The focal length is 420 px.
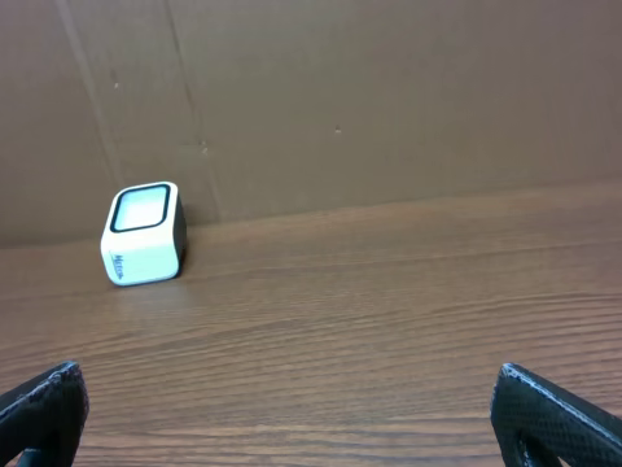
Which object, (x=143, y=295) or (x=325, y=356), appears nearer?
(x=325, y=356)

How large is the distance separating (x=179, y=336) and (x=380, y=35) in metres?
0.44

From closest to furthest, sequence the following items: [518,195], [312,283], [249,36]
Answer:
[312,283] → [249,36] → [518,195]

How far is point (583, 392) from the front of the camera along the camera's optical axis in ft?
0.98

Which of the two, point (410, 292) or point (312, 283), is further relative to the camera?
point (312, 283)

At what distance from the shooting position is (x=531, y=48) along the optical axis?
0.55 metres

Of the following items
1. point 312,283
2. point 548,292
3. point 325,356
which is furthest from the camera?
point 312,283

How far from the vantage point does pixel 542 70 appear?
0.56 meters

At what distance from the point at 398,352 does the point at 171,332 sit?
0.22m

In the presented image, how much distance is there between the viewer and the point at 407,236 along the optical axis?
1.756ft

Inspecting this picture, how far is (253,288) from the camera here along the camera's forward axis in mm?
472

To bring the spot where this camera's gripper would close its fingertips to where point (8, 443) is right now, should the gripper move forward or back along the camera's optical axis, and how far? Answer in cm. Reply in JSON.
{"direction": "back", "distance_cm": 2.7}

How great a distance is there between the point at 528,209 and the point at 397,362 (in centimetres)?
33.1

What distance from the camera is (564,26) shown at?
0.54 m

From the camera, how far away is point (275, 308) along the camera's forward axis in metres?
0.43

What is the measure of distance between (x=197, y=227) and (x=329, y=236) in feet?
0.72

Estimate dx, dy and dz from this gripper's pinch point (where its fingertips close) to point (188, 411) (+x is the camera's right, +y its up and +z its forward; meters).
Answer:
(-0.090, -0.105, 0.228)

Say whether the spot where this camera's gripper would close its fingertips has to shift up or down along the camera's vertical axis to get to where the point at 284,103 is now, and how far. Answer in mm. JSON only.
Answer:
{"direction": "up", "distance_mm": 216}

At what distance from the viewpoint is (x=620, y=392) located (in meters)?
0.30

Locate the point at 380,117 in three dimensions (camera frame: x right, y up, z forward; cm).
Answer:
(9.6, 16.2, 59.2)

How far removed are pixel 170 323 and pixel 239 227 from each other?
0.22 m

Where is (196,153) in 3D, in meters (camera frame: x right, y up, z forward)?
(-0.172, 0.119, 0.618)

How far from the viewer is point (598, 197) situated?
56.5 centimetres

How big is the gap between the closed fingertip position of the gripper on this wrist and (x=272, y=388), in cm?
25.8

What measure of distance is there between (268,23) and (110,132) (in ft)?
0.92

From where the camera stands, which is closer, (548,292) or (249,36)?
(548,292)

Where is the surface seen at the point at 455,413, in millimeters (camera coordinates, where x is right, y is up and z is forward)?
(99, -124, 296)
